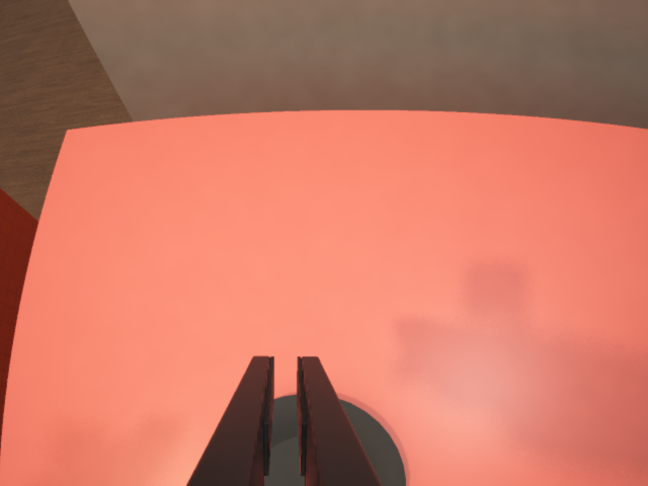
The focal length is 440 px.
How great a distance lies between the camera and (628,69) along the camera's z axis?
0.544m

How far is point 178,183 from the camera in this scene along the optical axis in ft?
1.364

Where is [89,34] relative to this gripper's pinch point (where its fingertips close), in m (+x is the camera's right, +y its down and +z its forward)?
(-0.300, -0.324, 0.362)

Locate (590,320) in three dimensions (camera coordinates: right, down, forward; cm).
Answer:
(25.0, 7.1, 35.7)

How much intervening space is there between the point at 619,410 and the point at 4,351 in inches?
32.78

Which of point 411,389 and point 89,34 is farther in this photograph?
point 89,34

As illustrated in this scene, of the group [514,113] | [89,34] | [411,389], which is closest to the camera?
[411,389]

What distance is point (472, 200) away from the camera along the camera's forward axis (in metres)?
0.406

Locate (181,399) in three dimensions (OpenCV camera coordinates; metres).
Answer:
(-0.115, 0.129, 0.333)

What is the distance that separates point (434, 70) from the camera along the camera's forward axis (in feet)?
1.929

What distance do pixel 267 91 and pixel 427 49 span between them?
24.2cm

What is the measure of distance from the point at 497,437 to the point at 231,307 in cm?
25.0

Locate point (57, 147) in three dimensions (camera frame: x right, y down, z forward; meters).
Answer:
(-0.886, -0.324, 1.261)

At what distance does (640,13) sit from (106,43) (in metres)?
0.741

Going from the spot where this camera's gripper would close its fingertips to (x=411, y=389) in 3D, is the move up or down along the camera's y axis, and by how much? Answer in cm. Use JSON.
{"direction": "down", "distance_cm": 7.6}

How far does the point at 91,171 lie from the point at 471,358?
0.418m

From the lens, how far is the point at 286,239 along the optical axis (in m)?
0.391

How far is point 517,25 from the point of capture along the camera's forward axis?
0.501m

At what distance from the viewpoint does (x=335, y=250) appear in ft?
1.267

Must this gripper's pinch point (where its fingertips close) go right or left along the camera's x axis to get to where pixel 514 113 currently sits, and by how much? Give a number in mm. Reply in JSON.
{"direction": "right", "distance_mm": 331}

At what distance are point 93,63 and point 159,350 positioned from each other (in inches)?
59.68

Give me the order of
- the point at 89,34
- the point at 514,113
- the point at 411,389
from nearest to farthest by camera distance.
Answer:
the point at 411,389 < the point at 89,34 < the point at 514,113

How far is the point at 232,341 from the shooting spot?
35.3 cm

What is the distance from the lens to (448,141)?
0.434 m

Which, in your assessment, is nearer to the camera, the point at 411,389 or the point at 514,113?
the point at 411,389
